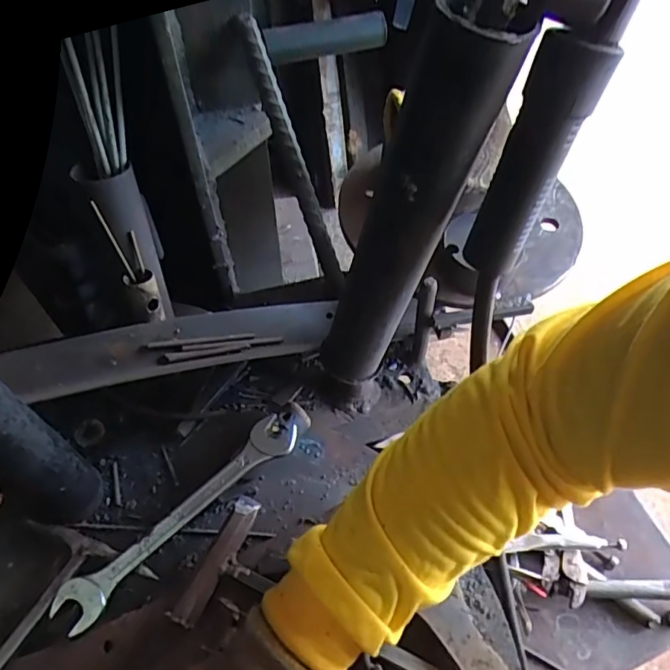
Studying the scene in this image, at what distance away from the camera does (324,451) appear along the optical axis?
1.557ft

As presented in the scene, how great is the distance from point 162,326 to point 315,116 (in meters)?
1.20

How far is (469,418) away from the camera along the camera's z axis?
30.3cm

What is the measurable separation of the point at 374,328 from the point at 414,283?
5.9cm

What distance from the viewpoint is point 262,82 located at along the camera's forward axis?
49.7 cm

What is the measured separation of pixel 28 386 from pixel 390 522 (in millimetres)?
311

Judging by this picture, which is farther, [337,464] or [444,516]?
[337,464]

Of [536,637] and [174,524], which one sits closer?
[174,524]

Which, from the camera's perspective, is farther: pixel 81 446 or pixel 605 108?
pixel 81 446

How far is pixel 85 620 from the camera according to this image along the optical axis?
0.38 meters

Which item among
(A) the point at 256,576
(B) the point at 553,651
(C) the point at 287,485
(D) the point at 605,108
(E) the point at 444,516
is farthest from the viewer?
(B) the point at 553,651

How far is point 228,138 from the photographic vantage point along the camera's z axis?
21.38 inches

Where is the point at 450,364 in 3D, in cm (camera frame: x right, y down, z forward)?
(28.7, 7.3, 135.3)

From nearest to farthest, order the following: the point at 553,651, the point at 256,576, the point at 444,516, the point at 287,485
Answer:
the point at 444,516
the point at 256,576
the point at 287,485
the point at 553,651

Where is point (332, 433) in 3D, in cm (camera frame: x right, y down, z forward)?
(-0.2, 8.8, 48.5)

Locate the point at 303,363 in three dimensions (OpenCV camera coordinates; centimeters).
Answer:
(-3.1, 2.8, 53.5)

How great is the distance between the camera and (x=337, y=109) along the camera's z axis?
1.52 meters

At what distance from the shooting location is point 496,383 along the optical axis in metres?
0.31

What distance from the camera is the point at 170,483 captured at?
1.510ft

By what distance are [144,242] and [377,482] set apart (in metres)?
0.29

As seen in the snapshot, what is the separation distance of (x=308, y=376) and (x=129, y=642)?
256 mm

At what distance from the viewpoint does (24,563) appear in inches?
16.99

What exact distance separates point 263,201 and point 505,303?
339 mm
